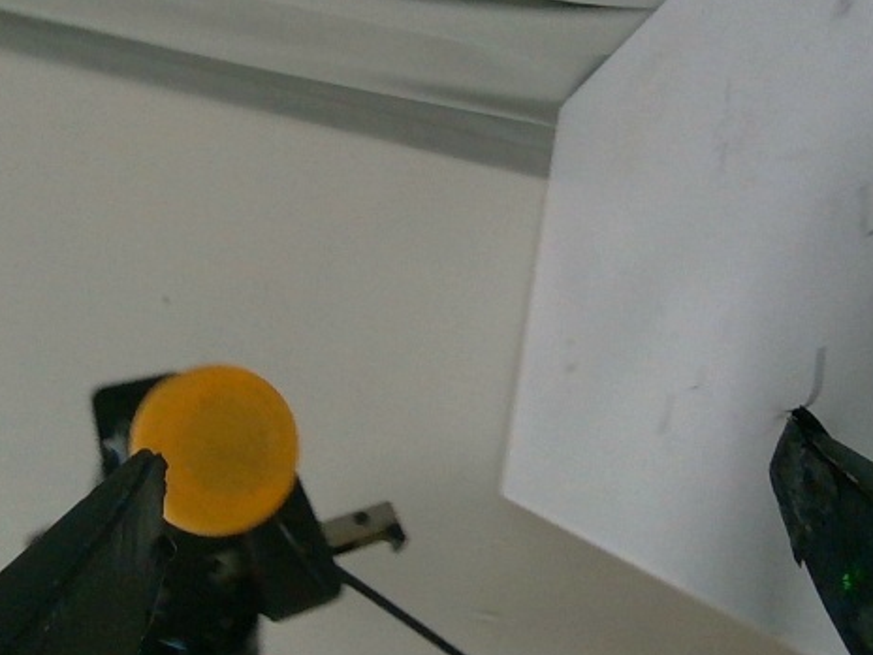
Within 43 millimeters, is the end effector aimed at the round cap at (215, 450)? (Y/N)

N.

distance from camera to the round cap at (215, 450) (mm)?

It's about 184 millimeters away.

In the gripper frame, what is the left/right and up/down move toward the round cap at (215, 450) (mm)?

You'd move 48 millimeters left and 58 millimeters down.

